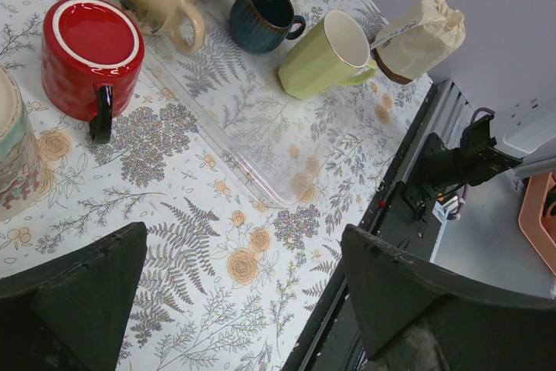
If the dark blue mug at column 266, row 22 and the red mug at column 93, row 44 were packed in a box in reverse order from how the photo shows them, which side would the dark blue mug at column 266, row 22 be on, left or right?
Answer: Left.
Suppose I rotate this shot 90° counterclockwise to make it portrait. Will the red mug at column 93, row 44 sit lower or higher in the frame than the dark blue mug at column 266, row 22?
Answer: Lower.
